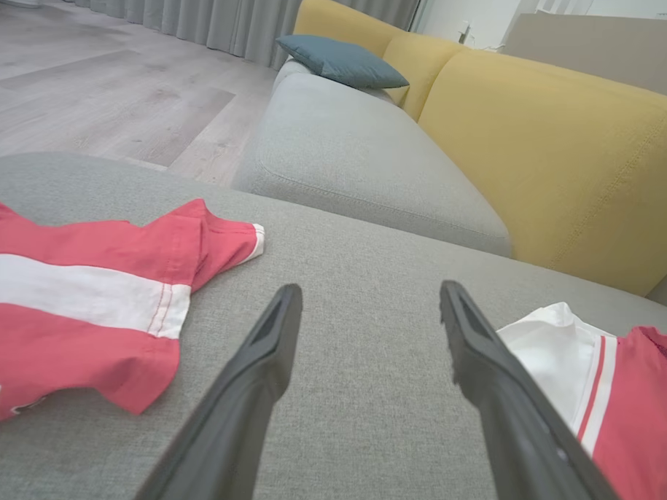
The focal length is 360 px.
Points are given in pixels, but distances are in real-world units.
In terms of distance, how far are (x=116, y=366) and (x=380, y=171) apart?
590 millimetres

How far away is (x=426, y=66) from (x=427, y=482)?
70.11 inches

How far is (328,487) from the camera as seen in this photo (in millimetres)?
180

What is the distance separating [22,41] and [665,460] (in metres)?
2.715

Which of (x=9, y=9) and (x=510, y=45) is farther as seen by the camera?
(x=9, y=9)

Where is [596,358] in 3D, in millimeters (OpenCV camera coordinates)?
(208, 86, 256)

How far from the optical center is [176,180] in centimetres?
43.3

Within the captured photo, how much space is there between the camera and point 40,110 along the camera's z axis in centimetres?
130.8

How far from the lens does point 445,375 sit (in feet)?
0.847

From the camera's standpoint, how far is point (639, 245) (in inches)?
24.75

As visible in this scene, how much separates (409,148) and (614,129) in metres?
0.455

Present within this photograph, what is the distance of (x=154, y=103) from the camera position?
1689 millimetres

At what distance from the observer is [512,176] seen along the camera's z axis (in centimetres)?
82.7

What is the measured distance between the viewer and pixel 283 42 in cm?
172.6

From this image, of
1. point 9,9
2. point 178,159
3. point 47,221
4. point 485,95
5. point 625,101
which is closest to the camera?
point 47,221

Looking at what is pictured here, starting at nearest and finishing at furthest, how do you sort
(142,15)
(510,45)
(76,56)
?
1. (510,45)
2. (76,56)
3. (142,15)

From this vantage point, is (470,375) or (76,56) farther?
(76,56)

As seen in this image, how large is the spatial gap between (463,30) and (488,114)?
4.808 ft

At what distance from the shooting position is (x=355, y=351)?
25.5 centimetres

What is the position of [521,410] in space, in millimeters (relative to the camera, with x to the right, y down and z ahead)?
(35, 30, 61)

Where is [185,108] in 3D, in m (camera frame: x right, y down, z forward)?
(-0.694, -0.666, 1.763)

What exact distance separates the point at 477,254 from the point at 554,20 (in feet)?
4.597
